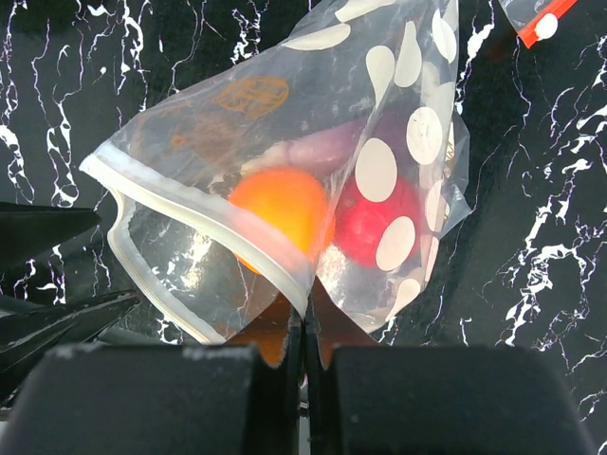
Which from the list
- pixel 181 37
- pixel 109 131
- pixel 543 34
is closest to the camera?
pixel 543 34

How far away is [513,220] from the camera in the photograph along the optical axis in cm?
33.0

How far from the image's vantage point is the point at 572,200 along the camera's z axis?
32.1cm

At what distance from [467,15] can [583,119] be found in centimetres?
12.9

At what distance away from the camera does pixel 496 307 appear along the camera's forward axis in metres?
0.353

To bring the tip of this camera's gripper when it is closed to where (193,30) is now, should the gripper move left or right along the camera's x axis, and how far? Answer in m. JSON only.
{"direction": "left", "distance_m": 0.096}

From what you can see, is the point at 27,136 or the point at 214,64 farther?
the point at 27,136

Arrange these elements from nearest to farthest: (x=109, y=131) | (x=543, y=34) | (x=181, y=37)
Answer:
1. (x=543, y=34)
2. (x=181, y=37)
3. (x=109, y=131)

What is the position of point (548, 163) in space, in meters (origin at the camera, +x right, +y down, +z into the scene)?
(0.207, -0.058, 0.315)

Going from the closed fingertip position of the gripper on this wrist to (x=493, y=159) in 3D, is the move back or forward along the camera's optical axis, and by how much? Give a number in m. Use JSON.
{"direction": "forward", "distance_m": 0.169}

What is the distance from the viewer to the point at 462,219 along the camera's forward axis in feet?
1.096

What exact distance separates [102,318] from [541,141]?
0.354m

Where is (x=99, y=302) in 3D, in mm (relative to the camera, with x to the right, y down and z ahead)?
(-117, 40, 207)

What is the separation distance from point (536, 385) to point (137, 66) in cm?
37.7

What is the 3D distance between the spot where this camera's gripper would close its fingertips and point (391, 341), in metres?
0.257

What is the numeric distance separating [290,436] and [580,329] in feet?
1.277

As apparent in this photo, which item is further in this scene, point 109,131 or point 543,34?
point 109,131

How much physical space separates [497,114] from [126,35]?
0.326 meters

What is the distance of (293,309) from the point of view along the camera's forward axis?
10.3 centimetres

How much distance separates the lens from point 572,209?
323 millimetres

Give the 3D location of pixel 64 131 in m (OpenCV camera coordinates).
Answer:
(-0.231, -0.095, 0.348)

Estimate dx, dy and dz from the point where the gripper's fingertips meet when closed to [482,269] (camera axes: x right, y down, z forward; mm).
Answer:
(165, 16, 195)

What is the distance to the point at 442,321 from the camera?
0.362 metres

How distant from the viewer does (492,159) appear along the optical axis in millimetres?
318

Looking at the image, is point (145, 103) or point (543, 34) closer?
point (543, 34)

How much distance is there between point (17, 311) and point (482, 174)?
50.2 centimetres

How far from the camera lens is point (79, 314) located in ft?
0.648
